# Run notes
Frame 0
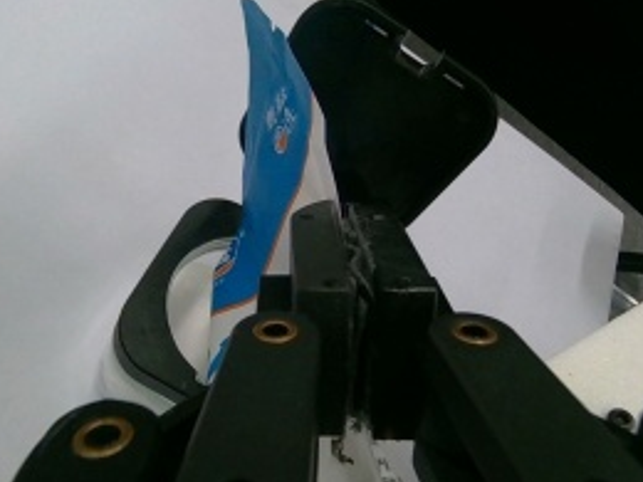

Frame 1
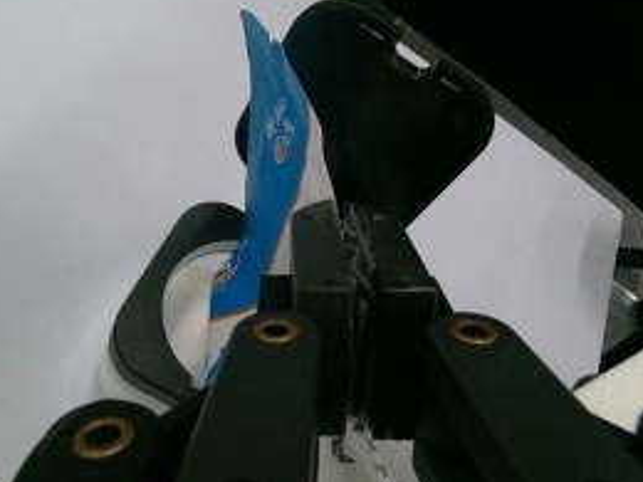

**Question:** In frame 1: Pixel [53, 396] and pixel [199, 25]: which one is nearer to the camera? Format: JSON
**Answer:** {"estimate": "pixel [53, 396]"}

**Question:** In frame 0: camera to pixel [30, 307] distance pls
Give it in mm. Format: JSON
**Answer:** {"estimate_mm": 231}

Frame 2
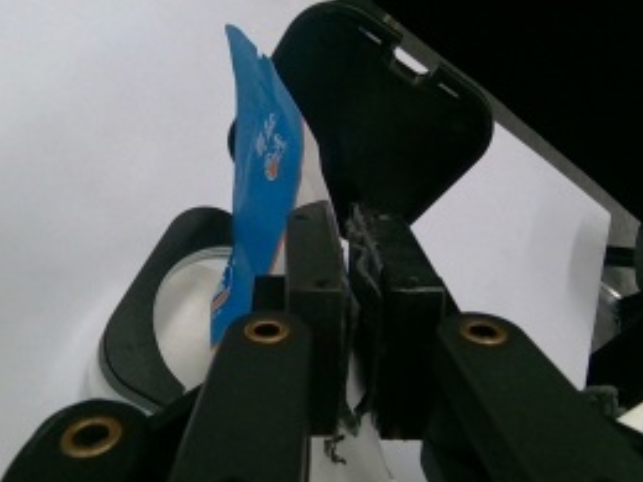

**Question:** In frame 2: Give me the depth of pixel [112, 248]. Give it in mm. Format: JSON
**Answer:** {"estimate_mm": 257}

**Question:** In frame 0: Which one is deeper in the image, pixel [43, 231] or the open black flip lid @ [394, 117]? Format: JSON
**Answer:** {"estimate": "pixel [43, 231]"}

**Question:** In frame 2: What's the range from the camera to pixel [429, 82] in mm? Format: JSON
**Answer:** {"estimate_mm": 168}

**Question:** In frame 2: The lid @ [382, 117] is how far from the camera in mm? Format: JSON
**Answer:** {"estimate_mm": 176}

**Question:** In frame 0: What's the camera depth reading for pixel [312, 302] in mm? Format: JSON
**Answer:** {"estimate_mm": 83}

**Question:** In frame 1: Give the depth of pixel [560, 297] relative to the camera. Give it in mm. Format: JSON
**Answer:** {"estimate_mm": 383}

